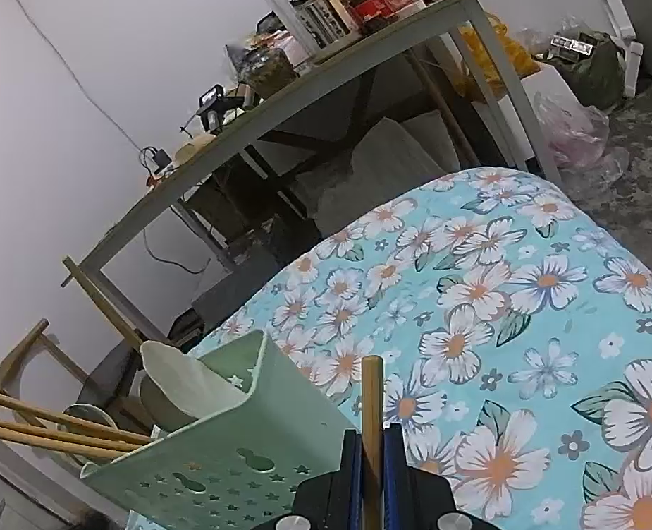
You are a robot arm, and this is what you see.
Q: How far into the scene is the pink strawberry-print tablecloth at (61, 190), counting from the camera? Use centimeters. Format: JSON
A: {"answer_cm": null}
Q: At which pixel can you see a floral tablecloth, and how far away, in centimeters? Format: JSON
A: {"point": [621, 435], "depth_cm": 18.7}
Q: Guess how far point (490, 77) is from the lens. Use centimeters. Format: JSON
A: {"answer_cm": 144.5}
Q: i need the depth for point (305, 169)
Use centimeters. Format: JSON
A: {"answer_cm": 184.5}
